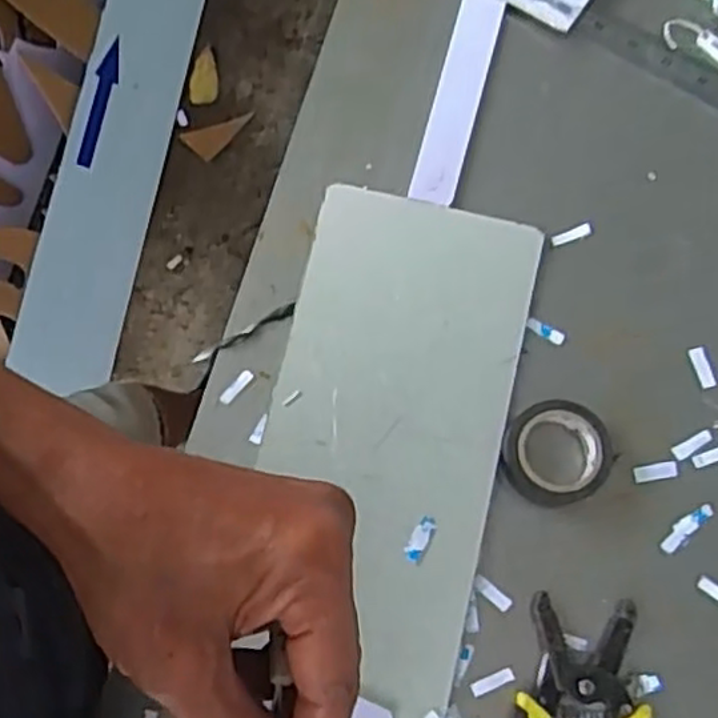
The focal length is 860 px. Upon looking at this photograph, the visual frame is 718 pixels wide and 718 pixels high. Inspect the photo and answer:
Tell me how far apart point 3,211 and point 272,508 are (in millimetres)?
1157

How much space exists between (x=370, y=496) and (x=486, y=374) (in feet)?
0.341

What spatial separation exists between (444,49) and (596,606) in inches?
14.45

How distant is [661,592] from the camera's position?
1.669 feet

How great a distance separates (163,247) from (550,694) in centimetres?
103.9

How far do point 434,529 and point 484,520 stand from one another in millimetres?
30

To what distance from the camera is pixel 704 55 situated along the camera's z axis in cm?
60.7

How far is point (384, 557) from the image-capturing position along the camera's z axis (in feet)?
1.633

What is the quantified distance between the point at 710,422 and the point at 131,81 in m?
1.168

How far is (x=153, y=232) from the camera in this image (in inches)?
53.78

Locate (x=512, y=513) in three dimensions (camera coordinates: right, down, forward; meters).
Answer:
(0.089, 0.092, 0.513)

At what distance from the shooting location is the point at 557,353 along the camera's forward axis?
0.545 metres

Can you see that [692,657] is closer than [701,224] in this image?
Yes

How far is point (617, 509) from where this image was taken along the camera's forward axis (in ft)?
1.712

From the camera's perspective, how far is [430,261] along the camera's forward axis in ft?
1.816

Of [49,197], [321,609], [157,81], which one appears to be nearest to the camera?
[321,609]

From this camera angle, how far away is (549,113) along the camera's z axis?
59.1cm

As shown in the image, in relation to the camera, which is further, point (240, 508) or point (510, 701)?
point (510, 701)

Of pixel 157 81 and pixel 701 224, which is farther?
pixel 157 81

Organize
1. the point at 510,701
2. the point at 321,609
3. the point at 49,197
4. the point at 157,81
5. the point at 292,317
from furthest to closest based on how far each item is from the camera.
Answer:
1. the point at 157,81
2. the point at 49,197
3. the point at 292,317
4. the point at 510,701
5. the point at 321,609

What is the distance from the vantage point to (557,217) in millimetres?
567

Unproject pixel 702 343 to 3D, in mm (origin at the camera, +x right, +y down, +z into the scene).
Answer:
(209, -8, 554)

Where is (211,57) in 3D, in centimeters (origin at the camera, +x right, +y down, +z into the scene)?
(-24.8, -49.5, 145.7)
